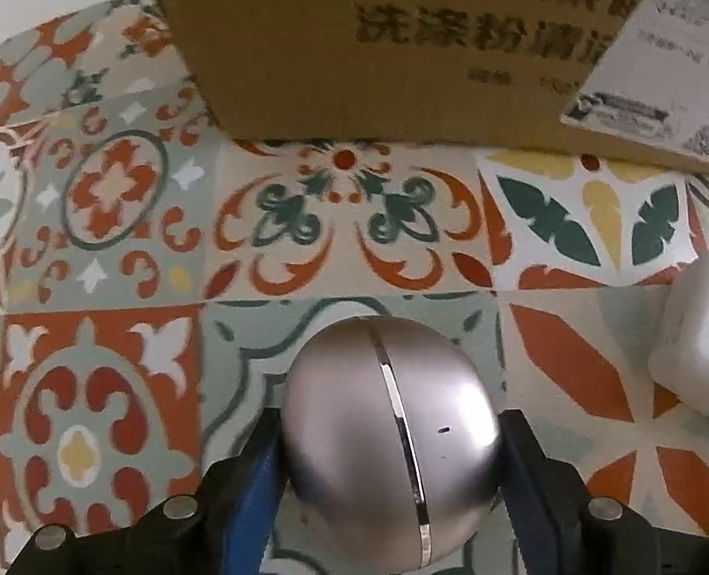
From the camera, the surface at (89, 334) is more distant than the surface at (315, 479) by 5.0 cm.
From the lens, the surface at (327, 212) is about 15.5 cm away.
From the lens, the surface at (395, 533) is about 9.2 cm away.
The camera's distance to the surface at (681, 13) comes out to 8.2 cm.
Measured from the camera, the surface at (158, 101) is 17.9 cm away.
The surface at (638, 161) sits 15.3 cm from the camera.
From the surface at (327, 212) to the surface at (89, 334) it is 9.5 cm.
